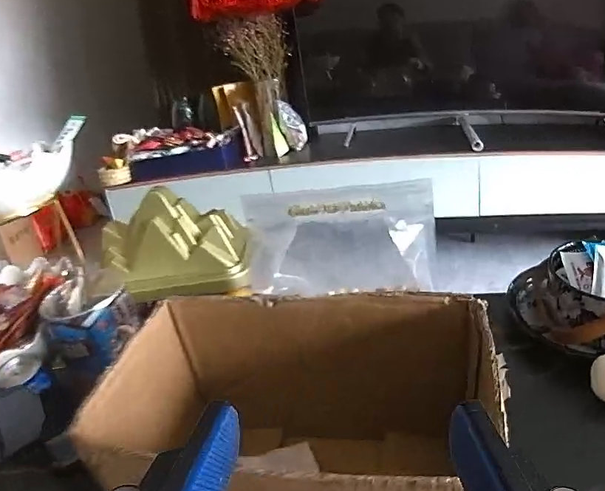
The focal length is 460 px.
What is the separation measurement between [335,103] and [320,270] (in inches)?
47.99

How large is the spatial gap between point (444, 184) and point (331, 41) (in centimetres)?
64.1

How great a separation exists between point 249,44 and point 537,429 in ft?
4.811

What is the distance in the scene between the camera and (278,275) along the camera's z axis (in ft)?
1.640

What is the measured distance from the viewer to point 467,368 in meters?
0.301

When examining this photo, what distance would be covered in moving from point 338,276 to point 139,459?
31.8 centimetres

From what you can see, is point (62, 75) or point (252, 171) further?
point (62, 75)

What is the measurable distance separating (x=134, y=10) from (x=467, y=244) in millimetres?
3388

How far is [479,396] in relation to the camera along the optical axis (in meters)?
0.257

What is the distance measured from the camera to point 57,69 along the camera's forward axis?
8.370 feet

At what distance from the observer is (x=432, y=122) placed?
5.086 ft

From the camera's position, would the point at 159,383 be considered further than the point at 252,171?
No

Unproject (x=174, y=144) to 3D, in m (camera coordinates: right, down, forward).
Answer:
(-0.446, -0.355, 1.518)

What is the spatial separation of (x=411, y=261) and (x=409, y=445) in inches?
7.94

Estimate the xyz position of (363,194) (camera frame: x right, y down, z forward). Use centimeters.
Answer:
(6.1, -5.2, 45.6)

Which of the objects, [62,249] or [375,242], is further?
[62,249]

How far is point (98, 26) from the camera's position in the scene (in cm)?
289.7

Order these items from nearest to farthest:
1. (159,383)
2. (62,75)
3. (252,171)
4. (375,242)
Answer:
1. (159,383)
2. (375,242)
3. (252,171)
4. (62,75)

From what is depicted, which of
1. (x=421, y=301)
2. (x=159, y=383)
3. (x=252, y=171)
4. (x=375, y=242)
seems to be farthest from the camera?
(x=252, y=171)

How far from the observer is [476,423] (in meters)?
0.093

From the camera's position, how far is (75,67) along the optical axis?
8.898ft

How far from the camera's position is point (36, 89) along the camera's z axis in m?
2.379

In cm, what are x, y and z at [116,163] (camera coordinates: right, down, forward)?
(-67.8, -30.5, 154.5)
